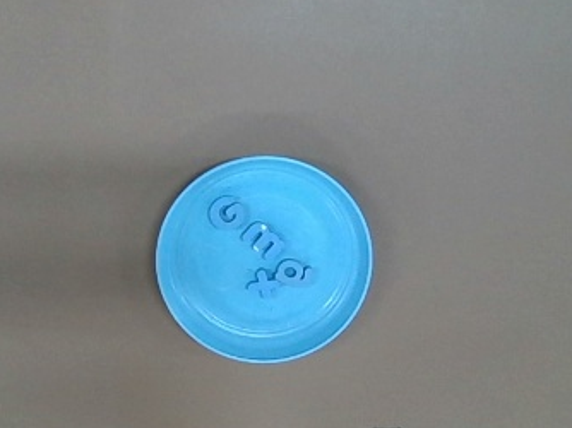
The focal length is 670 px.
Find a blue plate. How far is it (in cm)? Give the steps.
Location: (262, 254)
Edges: (156, 259), (370, 259)
Size in the image = 370 − 156 = 214 px
Actual size ≈ 19.6 cm
Distance from the camera = focal length × actual size ÷ size in the image = 670 × 19.6 ÷ 214 = 61.4 cm
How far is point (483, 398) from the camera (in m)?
0.655
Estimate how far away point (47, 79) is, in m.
0.600
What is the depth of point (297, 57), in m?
0.591
